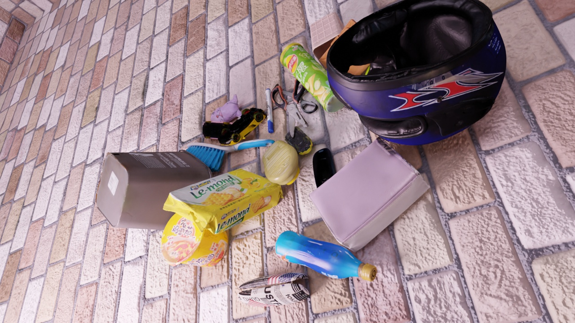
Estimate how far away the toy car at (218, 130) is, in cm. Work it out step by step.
Opposite edges: (202, 124), (230, 126)
Physical size ≈ 8.0 cm
Size in pixels = √((230 − 202)² + (126 − 124)²) = 28 px
Focal length ≈ 410 px
Depth = focal length × physical size / size in pixels = 410 × 8.0 / 28 = 117.1 cm
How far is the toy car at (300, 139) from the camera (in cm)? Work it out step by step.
Opposite edges: (288, 131), (309, 152)
Physical size ≈ 7.4 cm
Size in pixels = √((309 − 288)² + (152 − 131)²) = 30 px
Depth = focal length × physical size / size in pixels = 410 × 7.4 / 30 = 101.1 cm
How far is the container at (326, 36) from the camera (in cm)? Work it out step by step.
Opposite edges: (336, 12), (313, 53)
Physical size ≈ 12.2 cm
Size in pixels = √((336 − 313)² + (53 − 12)²) = 47 px
Depth = focal length × physical size / size in pixels = 410 × 12.2 / 47 = 106.4 cm
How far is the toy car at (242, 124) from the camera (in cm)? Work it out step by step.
Opposite edges: (221, 145), (259, 108)
Physical size ≈ 14.5 cm
Size in pixels = √((259 − 221)² + (145 − 108)²) = 53 px
Depth = focal length × physical size / size in pixels = 410 × 14.5 / 53 = 112.2 cm
